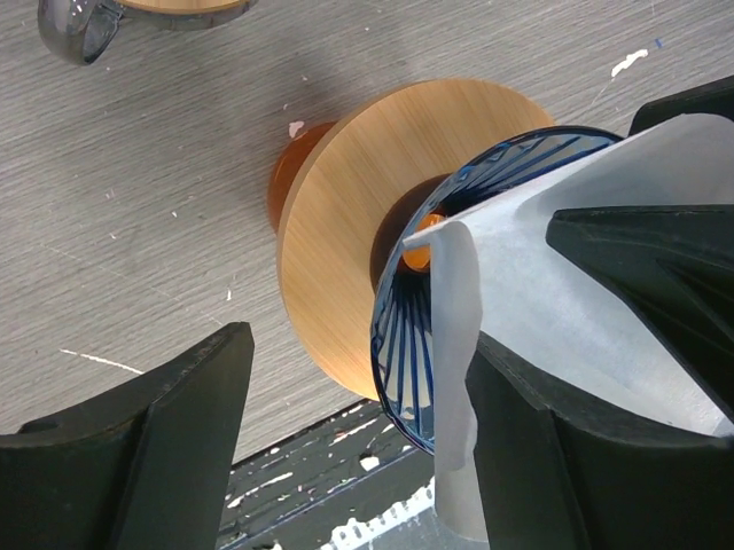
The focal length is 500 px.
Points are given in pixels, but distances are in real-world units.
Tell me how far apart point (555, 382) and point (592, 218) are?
4.6 centimetres

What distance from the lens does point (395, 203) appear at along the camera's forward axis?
0.162 metres

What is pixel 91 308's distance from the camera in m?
0.275

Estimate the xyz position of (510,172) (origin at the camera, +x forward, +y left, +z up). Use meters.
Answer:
(0.126, -0.036, 0.026)

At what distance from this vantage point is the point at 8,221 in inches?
9.76

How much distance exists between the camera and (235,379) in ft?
0.432

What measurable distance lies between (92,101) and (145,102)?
0.025 metres

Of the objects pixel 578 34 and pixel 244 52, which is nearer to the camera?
pixel 244 52

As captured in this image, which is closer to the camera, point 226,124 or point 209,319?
point 226,124

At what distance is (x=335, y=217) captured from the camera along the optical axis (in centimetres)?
15.7

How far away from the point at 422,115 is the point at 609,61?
0.814ft

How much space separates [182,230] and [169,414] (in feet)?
0.693

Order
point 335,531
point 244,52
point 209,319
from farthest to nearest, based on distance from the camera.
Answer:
point 335,531 > point 209,319 > point 244,52

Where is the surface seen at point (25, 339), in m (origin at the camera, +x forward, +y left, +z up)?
(0.269, 0.189, -0.036)

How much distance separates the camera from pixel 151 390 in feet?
0.298

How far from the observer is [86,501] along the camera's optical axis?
6.0cm

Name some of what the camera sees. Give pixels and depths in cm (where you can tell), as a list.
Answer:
- round wooden disc (367, 206): 15.9 cm
- blue-ribbed glass dripper (407, 332)

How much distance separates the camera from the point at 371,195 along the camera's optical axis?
6.22 inches
